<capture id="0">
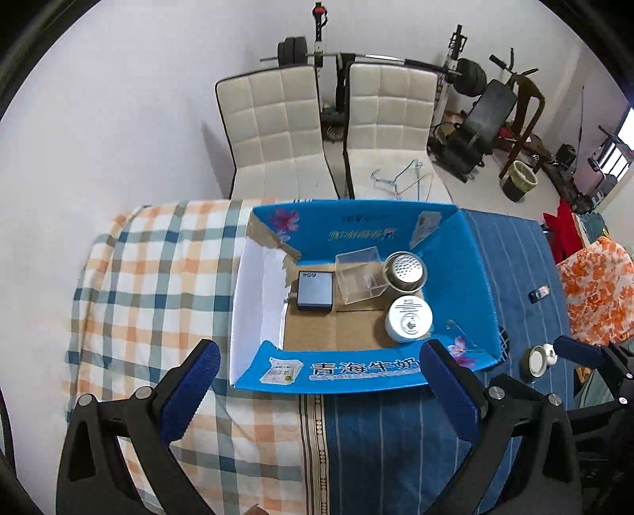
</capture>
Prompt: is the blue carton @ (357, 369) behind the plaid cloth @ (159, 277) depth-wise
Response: No.

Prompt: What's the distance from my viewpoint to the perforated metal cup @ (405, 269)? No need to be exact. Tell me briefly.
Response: That's 343 mm.

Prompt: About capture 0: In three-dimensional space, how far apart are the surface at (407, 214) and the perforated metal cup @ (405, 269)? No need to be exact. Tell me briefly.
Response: Roughly 86 mm.

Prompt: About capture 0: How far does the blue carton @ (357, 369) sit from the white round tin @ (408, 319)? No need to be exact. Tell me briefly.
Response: About 105 mm.

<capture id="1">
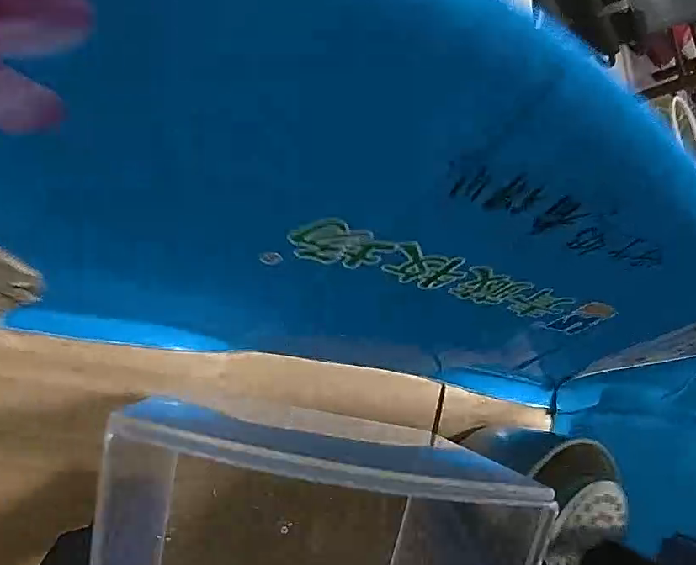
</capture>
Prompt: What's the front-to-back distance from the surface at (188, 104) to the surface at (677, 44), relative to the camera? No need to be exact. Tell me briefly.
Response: 1410 mm behind.

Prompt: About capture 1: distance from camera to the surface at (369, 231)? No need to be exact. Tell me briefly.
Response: Around 117 mm.

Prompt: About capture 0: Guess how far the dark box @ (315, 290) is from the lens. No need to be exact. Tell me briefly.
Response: It's about 364 mm away.

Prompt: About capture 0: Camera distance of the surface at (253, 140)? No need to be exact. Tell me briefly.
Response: It's 890 mm away.

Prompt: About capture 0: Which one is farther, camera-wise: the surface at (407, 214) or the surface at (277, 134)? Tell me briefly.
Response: It would be the surface at (277, 134).

